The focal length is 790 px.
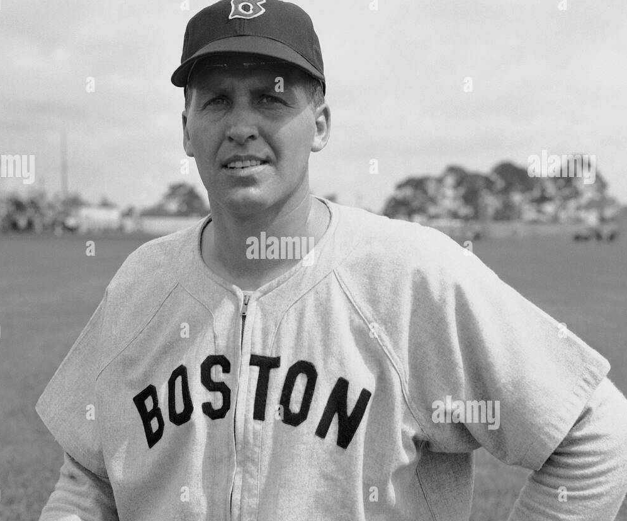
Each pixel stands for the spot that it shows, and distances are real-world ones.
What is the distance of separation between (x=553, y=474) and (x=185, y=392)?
878mm

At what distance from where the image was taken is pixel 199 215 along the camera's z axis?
33.5 m

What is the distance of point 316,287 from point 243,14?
65 centimetres

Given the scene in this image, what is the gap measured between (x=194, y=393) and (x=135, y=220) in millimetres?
46212

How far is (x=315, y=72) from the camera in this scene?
1860mm

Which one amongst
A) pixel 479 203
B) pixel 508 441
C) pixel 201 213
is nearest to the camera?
pixel 508 441

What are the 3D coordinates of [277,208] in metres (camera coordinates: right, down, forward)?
(-0.09, -0.12, 1.90)

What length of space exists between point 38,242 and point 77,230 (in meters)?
9.78

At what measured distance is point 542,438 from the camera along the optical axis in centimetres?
174

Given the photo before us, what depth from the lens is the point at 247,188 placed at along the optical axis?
5.99ft

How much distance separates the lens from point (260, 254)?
1942 mm

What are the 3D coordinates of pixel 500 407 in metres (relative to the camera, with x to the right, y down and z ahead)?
(0.41, 0.32, 1.75)

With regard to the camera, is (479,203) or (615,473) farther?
(479,203)

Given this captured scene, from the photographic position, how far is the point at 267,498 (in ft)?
5.95

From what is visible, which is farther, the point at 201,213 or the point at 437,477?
the point at 201,213

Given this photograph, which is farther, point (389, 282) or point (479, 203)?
point (479, 203)

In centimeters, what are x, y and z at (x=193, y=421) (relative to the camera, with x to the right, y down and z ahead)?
(-29, 38, 187)

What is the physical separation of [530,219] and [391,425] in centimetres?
6016

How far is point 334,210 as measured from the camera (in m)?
1.98

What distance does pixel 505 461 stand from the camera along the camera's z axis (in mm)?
1833

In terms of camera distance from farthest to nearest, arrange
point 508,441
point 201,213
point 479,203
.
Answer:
1. point 479,203
2. point 201,213
3. point 508,441

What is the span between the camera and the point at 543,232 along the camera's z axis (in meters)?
57.4

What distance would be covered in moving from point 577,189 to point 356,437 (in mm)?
58668
